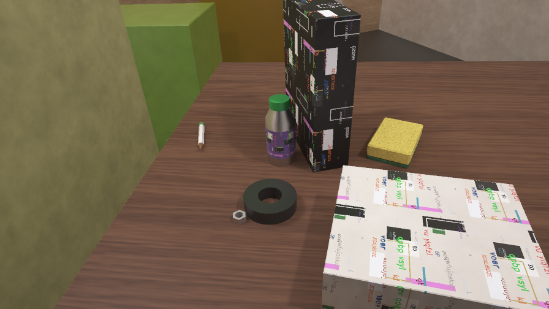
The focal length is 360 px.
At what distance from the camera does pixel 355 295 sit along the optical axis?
0.326 meters

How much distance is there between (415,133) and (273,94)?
32.4 cm

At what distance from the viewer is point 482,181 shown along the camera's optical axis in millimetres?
414

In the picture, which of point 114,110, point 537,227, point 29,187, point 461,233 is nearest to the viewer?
point 461,233

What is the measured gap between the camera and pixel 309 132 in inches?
20.75

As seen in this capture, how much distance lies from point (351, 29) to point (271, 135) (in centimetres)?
18.4

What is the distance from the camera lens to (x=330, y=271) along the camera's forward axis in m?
0.321

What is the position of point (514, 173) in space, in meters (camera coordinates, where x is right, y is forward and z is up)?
(0.348, 0.521, -0.027)

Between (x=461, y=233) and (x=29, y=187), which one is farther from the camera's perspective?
(x=29, y=187)

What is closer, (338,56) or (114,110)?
(338,56)

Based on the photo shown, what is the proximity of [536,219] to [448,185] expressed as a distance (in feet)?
0.447

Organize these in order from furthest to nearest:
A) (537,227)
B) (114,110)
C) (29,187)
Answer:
(114,110) > (29,187) > (537,227)

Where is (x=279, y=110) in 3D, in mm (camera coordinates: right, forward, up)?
(7, 513, 62)

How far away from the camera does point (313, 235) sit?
438 millimetres

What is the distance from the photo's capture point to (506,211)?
37.3 cm

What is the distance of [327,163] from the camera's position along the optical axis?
1.769 ft

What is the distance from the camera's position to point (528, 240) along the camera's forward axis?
0.340m

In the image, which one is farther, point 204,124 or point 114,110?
point 114,110

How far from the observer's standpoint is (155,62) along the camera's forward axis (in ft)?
5.378

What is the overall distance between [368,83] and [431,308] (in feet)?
1.922

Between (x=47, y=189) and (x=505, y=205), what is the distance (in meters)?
0.749

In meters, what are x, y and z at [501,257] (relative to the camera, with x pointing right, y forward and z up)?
(0.205, 0.326, -0.093)

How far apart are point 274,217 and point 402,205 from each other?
15.3cm
